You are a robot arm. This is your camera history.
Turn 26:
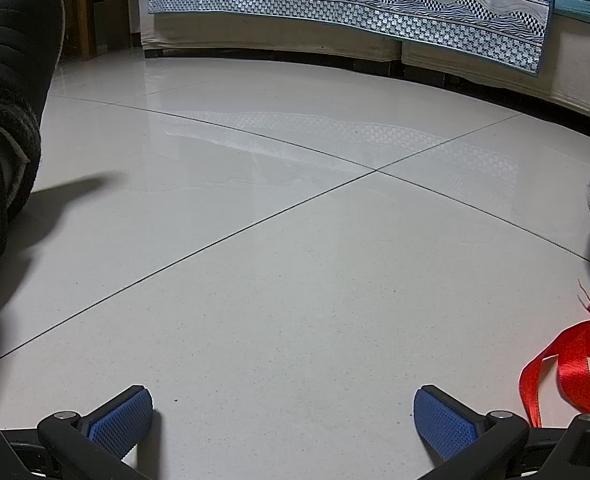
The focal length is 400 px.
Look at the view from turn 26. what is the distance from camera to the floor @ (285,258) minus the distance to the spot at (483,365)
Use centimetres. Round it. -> 8 cm
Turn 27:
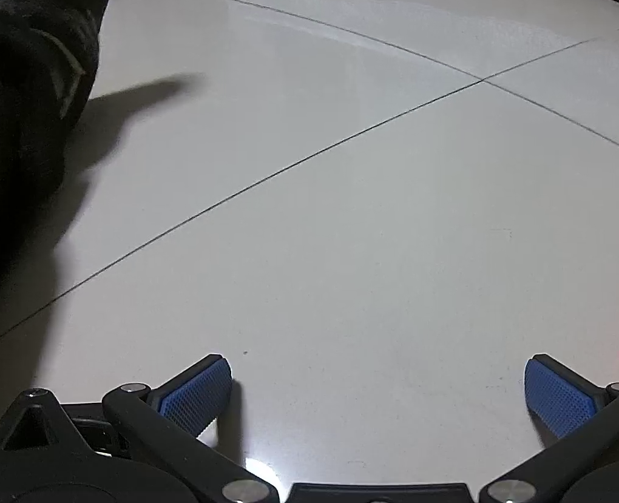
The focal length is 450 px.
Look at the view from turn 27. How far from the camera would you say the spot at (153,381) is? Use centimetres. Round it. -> 15 cm
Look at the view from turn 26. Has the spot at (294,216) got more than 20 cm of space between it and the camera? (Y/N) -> Y
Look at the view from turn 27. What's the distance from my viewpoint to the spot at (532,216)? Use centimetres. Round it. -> 20 cm
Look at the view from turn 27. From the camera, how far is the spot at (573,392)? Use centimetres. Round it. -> 9 cm
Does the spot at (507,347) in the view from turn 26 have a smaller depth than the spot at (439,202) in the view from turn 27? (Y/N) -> Y
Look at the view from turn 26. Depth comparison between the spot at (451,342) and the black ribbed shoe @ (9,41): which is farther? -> The black ribbed shoe @ (9,41)
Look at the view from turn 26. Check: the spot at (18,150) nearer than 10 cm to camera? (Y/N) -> N
